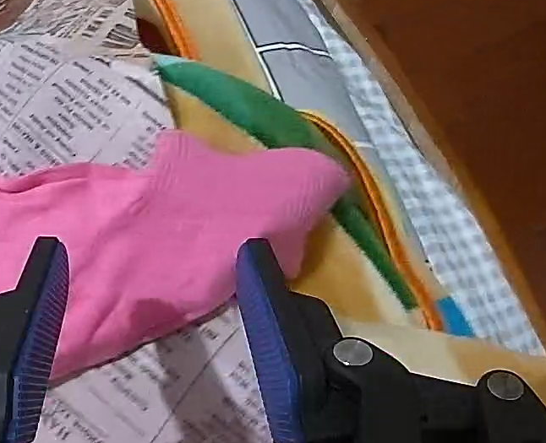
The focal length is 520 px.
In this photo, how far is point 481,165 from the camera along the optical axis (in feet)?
2.72

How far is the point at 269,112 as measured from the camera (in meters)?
0.25

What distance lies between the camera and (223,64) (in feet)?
1.05

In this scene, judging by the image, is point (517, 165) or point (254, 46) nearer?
point (254, 46)

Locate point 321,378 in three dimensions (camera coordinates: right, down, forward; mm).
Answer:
(9, 25, 81)

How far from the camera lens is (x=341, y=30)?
0.44m

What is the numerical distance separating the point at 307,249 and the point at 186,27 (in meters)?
0.20

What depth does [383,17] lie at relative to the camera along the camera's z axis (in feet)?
3.31

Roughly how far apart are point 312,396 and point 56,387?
0.402ft

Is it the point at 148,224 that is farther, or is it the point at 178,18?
the point at 178,18

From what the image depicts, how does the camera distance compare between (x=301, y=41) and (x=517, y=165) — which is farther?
(x=517, y=165)

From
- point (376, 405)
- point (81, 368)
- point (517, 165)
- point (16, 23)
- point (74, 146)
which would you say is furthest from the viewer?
point (517, 165)

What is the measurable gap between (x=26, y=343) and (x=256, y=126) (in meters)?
0.18

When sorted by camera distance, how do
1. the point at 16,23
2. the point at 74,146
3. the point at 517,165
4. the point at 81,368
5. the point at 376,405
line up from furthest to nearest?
the point at 517,165
the point at 16,23
the point at 74,146
the point at 81,368
the point at 376,405

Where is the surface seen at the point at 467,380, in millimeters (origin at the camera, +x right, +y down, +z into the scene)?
(69, 56, 167)

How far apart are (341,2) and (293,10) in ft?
0.44

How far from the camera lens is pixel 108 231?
0.18 metres

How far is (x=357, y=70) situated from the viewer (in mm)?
397

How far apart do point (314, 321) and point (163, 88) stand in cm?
15.5

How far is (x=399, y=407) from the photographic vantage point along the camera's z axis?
0.07 m

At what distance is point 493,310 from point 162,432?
0.750 feet

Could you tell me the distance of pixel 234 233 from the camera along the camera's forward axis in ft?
0.62

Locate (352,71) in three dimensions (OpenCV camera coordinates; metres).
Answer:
(0.064, -0.113, 0.391)
